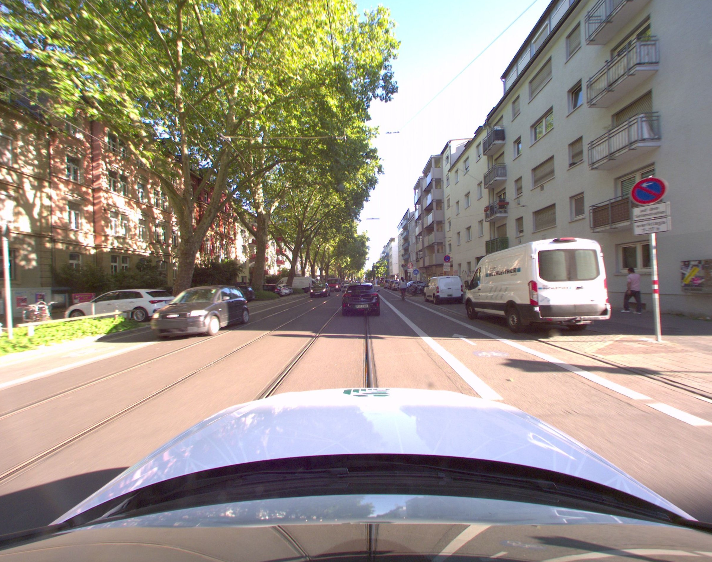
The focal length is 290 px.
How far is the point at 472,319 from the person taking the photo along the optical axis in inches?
445

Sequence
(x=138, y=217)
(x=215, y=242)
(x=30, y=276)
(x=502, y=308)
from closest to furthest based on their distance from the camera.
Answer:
(x=502, y=308) < (x=30, y=276) < (x=138, y=217) < (x=215, y=242)

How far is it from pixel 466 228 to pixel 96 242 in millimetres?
32528

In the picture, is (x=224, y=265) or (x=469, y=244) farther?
(x=224, y=265)

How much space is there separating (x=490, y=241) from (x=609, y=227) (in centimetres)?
1105

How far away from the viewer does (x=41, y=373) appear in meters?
5.63

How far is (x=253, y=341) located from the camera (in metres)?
7.78

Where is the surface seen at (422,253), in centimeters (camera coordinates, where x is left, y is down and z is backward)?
(-1183, -472, -5006)

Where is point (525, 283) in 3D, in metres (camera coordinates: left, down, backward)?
(-4.55, 0.08, -7.57)

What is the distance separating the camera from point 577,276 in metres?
7.41

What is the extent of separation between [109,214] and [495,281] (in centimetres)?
2950

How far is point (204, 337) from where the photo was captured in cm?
845

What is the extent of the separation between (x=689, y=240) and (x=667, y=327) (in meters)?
3.88

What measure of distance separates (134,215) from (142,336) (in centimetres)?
2318

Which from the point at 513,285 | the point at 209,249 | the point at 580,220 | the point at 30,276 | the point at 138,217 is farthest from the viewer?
the point at 209,249

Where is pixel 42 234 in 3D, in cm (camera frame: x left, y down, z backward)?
(2084, -306, -1965)

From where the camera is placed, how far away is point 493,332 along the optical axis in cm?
822

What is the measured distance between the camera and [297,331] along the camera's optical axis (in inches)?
350

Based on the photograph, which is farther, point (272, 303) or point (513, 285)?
point (272, 303)

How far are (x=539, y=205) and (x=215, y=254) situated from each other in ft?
130

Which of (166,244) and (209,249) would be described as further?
(209,249)

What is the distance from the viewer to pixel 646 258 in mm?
11017

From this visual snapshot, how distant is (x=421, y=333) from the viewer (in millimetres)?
8217
